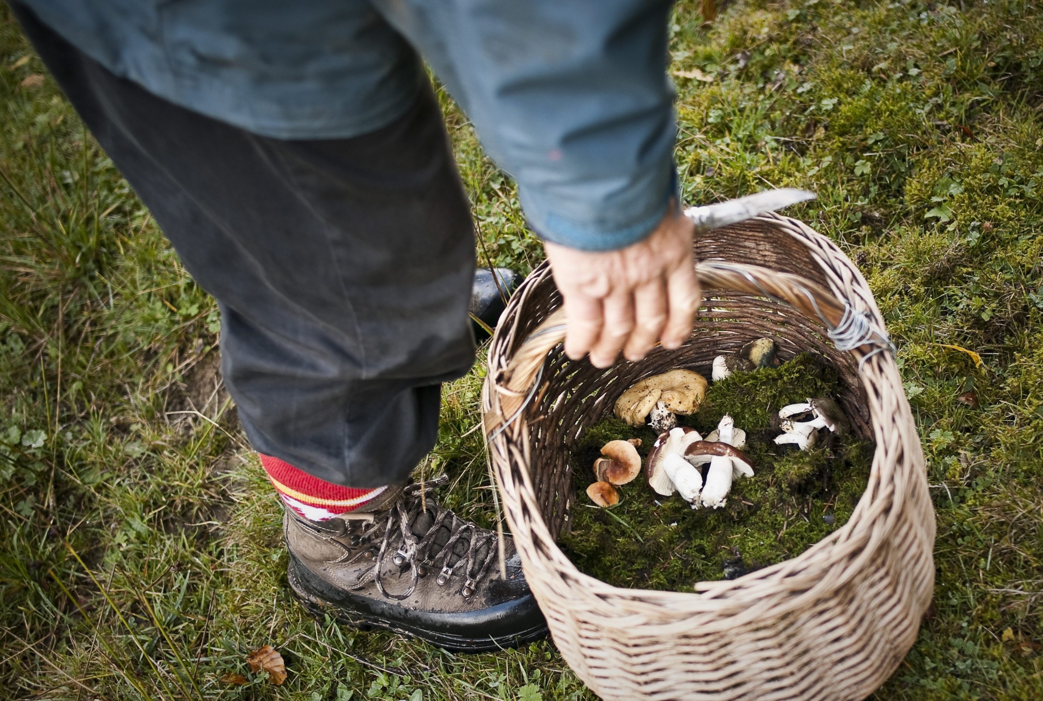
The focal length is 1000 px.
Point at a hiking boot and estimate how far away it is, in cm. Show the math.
Position in the image: (414, 575)
Endpoints: (287, 541), (541, 614)
Size in pixels = sqrt((541 - 287)^2 + (614 - 541)^2) = 264 px
Real size: about 30.5 cm
Distance = focal length * real size / size in pixels = 1000 * 30.5 / 264 = 115.5 cm
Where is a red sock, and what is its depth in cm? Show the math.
Position in the image: (315, 491)
Endpoints: (261, 463), (364, 508)
Size in pixels = sqrt((364 - 261)^2 + (508 - 463)^2) = 112 px
Real size: about 12.1 cm
Distance = focal length * real size / size in pixels = 1000 * 12.1 / 112 = 108.0 cm
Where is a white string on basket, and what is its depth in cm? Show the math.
Position in the image: (858, 334)
Endpoints: (839, 322), (893, 354)
Size in pixels = sqrt((893 - 839)^2 + (354 - 322)^2) = 63 px
Real size: about 5.5 cm
Distance = focal length * real size / size in pixels = 1000 * 5.5 / 63 = 87.3 cm
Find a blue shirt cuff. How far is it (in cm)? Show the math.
Position in the image: (604, 232)
Endpoints: (539, 236), (679, 200)
Size in pixels = sqrt((679 - 539)^2 + (236 - 200)^2) = 145 px
Real size: about 10.2 cm
Distance = focal length * real size / size in pixels = 1000 * 10.2 / 145 = 70.3 cm
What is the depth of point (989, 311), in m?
1.164
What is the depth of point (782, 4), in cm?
160.7
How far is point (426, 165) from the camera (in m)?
0.808
